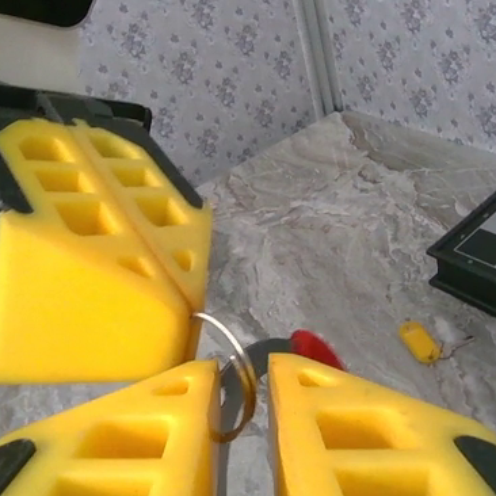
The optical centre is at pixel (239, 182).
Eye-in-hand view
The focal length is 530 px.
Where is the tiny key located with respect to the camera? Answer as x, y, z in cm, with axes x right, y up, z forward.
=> [16.0, -13.9, 46.3]
